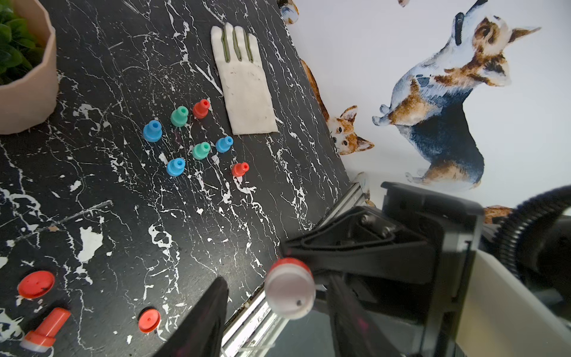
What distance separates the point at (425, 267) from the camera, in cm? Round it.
10 centimetres
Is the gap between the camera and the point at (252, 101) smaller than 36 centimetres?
Nope
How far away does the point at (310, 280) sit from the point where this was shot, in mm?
100 millimetres
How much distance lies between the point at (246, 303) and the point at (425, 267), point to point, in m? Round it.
0.36 metres
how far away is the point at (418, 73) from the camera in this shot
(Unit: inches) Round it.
20 inches
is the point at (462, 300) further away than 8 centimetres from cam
Yep
